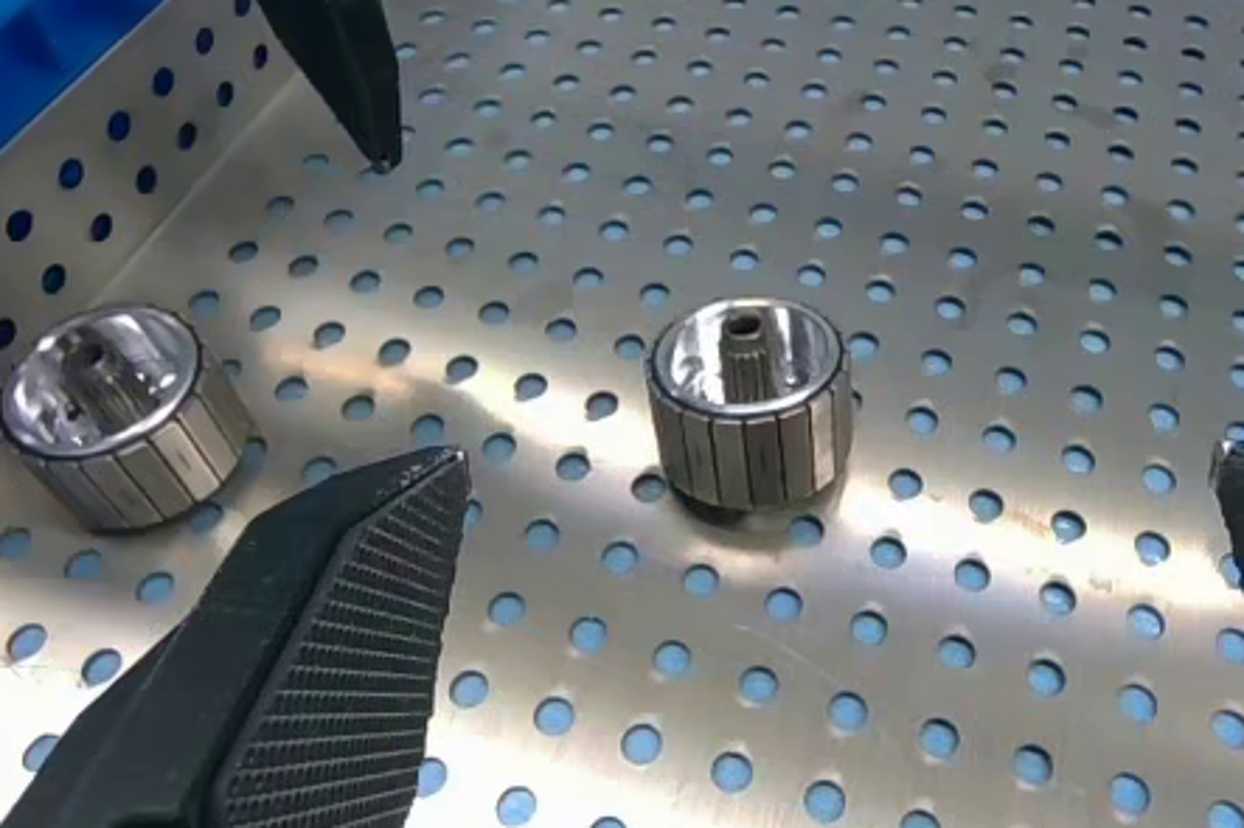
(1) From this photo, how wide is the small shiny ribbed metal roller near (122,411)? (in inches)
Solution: ~1.6 inches
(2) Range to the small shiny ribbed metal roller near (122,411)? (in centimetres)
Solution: ~20.1 centimetres
